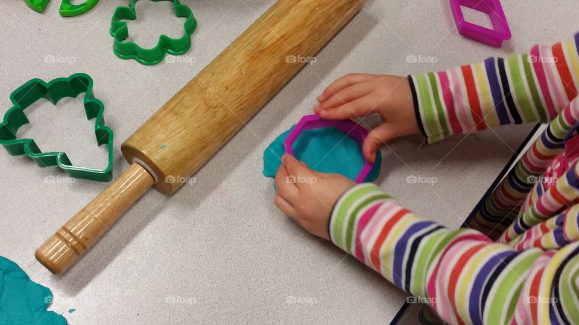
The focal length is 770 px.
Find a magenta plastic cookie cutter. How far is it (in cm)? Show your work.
Pixel: (336, 124)
Endpoints: (295, 125), (373, 164)
Size in the image = sqrt((373 - 295)^2 + (164 - 125)^2) = 87 px
Actual size ≈ 7.9 cm
Distance = focal length * actual size / size in the image = 770 * 7.9 / 87 = 69.9 cm
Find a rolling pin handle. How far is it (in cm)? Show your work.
Pixel: (93, 219)
Endpoints: (44, 265), (148, 171)
Size in the image = sqrt((148 - 44)^2 + (265 - 171)^2) = 140 px
Actual size ≈ 11.7 cm
Distance = focal length * actual size / size in the image = 770 * 11.7 / 140 = 64.3 cm
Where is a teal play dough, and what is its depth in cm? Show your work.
Pixel: (321, 154)
Endpoints: (266, 149), (380, 159)
Size in the image = sqrt((380 - 266)^2 + (159 - 149)^2) = 114 px
Actual size ≈ 10.5 cm
Distance = focal length * actual size / size in the image = 770 * 10.5 / 114 = 70.9 cm
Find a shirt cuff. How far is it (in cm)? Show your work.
Pixel: (351, 212)
Endpoints: (333, 242), (371, 183)
Size in the image = sqrt((371 - 333)^2 + (242 - 183)^2) = 70 px
Actual size ≈ 5.9 cm
Distance = focal length * actual size / size in the image = 770 * 5.9 / 70 = 64.9 cm
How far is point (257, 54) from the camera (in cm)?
70.1
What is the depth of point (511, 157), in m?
0.730
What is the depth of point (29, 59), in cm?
74.4
